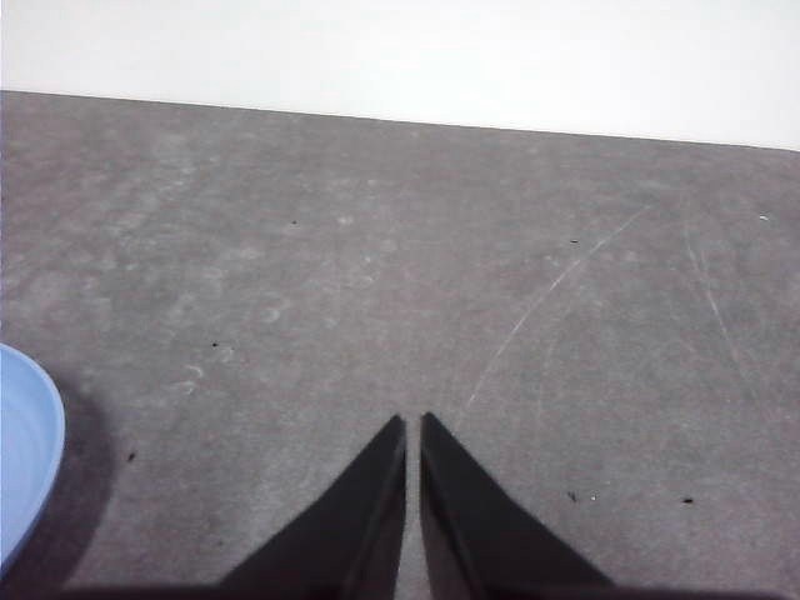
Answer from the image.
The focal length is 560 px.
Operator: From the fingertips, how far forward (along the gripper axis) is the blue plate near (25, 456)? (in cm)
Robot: approximately 9.8 centimetres
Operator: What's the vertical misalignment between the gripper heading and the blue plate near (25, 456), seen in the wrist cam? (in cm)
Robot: down by 8.0 centimetres
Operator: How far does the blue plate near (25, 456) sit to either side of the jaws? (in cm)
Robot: left by 16.6 centimetres
